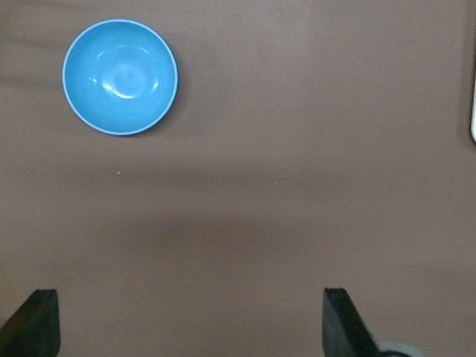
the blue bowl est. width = 0.138 m.
